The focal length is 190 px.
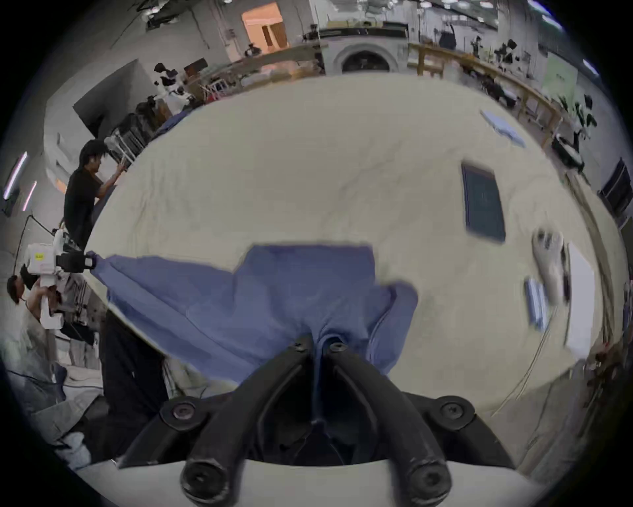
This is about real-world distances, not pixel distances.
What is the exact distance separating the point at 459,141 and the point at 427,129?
0.081 meters

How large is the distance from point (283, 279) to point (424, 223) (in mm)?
202

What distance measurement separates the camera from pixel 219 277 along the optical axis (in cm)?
23.8

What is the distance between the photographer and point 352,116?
1.246 ft

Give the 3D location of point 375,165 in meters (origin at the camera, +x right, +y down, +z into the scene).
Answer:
(0.101, -0.153, 0.291)

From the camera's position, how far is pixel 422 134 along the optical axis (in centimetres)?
31.1

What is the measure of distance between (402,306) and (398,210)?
13.5cm

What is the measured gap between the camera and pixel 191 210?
33.4cm

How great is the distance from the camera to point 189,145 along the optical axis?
1.644ft

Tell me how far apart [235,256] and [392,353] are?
24.3 centimetres

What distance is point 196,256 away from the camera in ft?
0.926

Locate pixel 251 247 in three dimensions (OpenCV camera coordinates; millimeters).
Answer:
(-96, -9, 266)

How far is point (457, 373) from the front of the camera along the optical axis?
14.5cm

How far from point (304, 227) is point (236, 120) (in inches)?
21.50

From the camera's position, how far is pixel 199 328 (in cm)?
20.1

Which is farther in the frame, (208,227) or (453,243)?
(208,227)

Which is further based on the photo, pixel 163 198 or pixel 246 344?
pixel 163 198

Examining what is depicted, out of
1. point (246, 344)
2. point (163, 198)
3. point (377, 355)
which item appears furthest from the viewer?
point (163, 198)

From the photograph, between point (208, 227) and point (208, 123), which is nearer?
point (208, 227)

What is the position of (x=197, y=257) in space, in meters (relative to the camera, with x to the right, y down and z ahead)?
(-0.203, 0.007, 0.280)

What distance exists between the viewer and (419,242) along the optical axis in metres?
0.221

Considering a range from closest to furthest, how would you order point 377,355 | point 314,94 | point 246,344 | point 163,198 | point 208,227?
point 377,355, point 246,344, point 208,227, point 163,198, point 314,94

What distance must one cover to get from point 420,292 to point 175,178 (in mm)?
625
